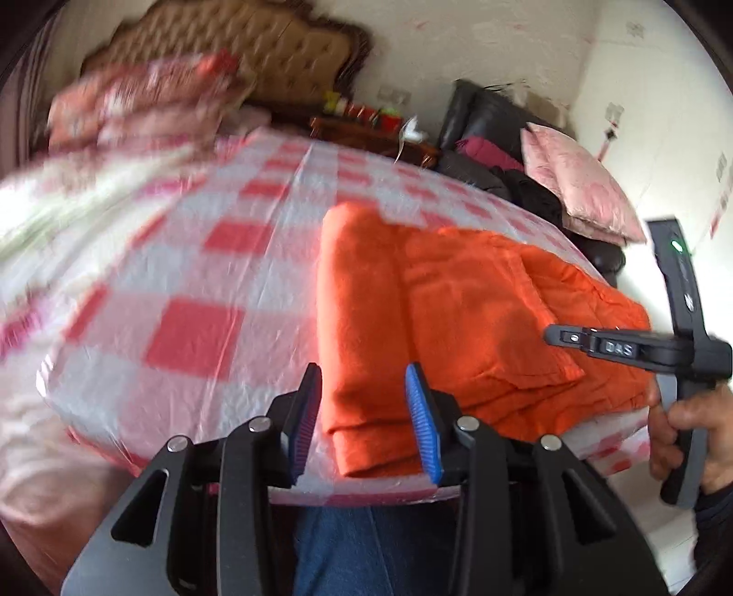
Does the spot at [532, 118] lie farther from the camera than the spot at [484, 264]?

Yes

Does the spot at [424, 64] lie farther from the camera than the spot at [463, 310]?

Yes

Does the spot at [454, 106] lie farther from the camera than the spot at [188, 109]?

Yes

